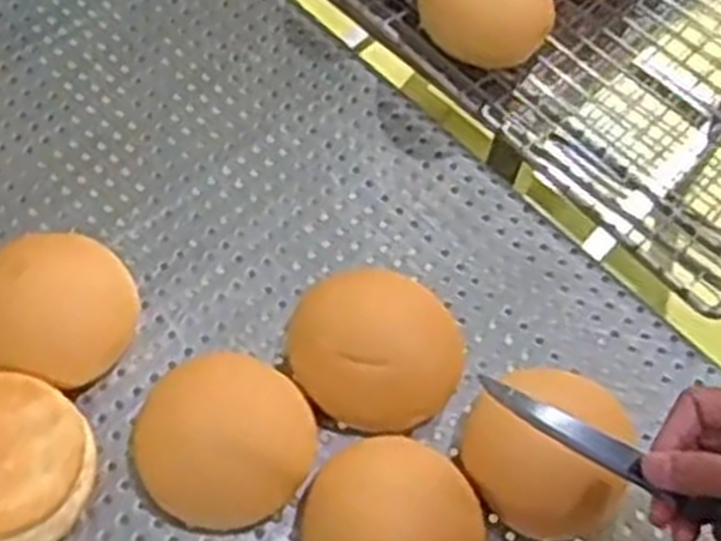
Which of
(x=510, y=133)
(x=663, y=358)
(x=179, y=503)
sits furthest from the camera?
(x=510, y=133)

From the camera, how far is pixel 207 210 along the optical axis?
0.718m

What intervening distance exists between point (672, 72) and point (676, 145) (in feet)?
0.227

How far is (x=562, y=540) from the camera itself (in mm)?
620

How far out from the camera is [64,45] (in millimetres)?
772

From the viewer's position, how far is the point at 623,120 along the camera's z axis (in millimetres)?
765

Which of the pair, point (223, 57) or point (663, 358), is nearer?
point (663, 358)

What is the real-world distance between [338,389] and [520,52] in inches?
12.02

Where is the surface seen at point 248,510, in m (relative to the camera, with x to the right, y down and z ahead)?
(-0.062, 0.132, 0.601)

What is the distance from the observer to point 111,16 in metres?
0.788

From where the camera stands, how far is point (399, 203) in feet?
2.383

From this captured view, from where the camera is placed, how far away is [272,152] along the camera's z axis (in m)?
0.743

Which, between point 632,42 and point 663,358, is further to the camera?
point 632,42

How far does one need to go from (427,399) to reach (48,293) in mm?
230

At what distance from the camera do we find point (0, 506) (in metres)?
0.564

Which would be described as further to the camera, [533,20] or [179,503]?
[533,20]

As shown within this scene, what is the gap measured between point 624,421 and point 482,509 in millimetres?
107

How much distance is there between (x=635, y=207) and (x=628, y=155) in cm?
4.5

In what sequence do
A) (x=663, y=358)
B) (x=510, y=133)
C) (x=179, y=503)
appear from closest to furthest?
(x=179, y=503)
(x=663, y=358)
(x=510, y=133)

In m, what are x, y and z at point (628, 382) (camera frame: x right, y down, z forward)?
(0.166, 0.069, 0.677)

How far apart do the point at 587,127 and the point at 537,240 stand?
3.86 inches

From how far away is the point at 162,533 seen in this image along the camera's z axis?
24.21 inches

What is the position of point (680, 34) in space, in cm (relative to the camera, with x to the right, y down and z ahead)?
(24.2, -17.8, 81.6)
